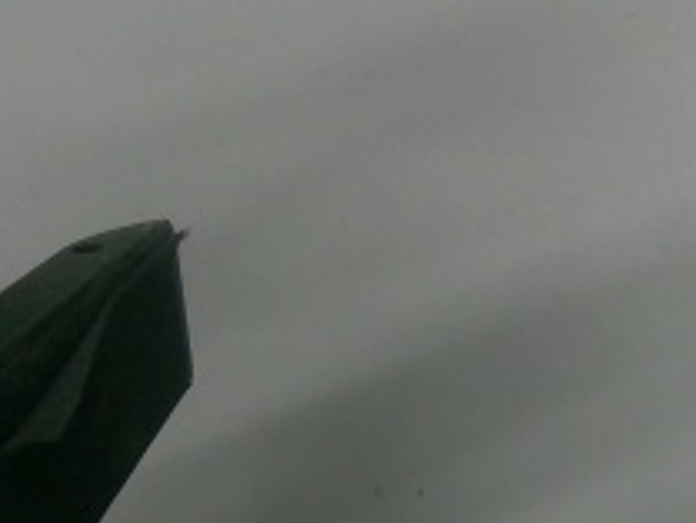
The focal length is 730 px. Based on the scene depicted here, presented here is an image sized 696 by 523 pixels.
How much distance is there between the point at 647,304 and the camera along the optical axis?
0.136m

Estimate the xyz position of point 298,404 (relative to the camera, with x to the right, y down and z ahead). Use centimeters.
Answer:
(-0.8, 2.6, 13.8)

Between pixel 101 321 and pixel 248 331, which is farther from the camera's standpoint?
pixel 248 331

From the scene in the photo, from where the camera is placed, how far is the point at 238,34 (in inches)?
5.99

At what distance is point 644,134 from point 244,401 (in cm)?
9.5

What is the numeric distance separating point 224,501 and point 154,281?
63 mm

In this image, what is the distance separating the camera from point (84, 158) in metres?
0.149

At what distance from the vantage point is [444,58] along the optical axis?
0.148m

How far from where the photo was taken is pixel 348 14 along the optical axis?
15.1cm

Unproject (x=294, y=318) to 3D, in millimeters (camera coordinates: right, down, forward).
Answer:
(-9, 10, 141)

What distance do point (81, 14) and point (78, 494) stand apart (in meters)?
0.113

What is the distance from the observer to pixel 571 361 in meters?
0.135

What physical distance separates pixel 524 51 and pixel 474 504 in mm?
91

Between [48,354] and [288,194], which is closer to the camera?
[48,354]

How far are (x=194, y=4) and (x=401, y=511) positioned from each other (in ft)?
0.357

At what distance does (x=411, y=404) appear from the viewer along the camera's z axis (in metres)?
0.136

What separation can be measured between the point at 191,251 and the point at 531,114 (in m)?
0.073

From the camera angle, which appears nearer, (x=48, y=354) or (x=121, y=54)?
(x=48, y=354)

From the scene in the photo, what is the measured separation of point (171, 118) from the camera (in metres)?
0.150

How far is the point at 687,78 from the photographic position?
0.144m

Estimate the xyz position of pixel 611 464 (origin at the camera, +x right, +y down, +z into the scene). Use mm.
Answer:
(49, 38, 131)
